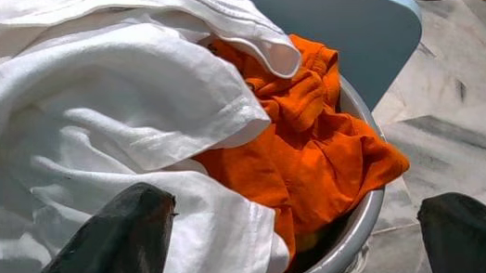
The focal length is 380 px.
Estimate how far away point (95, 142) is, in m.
0.198
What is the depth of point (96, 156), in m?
0.196
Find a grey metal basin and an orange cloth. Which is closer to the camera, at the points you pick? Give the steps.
Grey metal basin: at (343, 254), depth: about 27.6 cm
Orange cloth: at (311, 142), depth: about 33.8 cm
Comparison: 27.6 < 33.8
Answer: grey metal basin
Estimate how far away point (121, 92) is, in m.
0.200
